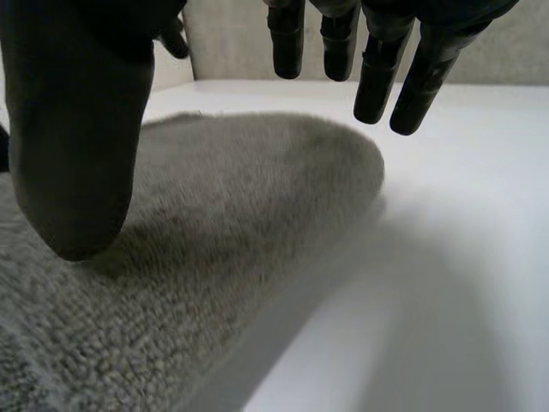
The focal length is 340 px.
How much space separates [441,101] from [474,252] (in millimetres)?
382

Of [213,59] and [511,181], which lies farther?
[213,59]

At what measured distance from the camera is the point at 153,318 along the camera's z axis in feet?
0.361

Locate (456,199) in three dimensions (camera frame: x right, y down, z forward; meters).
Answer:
(0.135, -0.003, 0.245)

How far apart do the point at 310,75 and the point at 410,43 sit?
8.34 inches

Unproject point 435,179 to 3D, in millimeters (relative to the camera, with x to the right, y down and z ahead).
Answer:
(135, -19, 277)

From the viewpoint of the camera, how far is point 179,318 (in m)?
0.109

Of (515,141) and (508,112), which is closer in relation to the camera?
(515,141)

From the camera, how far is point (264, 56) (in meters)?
0.781

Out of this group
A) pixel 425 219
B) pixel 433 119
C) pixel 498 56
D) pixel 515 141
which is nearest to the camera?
pixel 425 219

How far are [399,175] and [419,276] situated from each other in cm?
13.1

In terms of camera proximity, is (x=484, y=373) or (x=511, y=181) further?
(x=511, y=181)

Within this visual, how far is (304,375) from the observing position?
0.135 meters

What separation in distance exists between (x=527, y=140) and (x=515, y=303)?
0.260 meters

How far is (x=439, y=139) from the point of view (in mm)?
367

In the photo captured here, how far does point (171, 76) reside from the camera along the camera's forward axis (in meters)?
0.861

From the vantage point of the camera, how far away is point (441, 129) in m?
0.396

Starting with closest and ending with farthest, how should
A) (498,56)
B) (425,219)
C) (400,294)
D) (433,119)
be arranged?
(400,294) < (425,219) < (433,119) < (498,56)

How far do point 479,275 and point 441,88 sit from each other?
484 millimetres

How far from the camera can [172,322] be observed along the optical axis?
10.9 centimetres

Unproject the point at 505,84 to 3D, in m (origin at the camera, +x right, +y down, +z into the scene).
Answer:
(0.377, -0.191, 0.538)

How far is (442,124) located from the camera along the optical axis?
0.408 m

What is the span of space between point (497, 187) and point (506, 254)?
88 millimetres
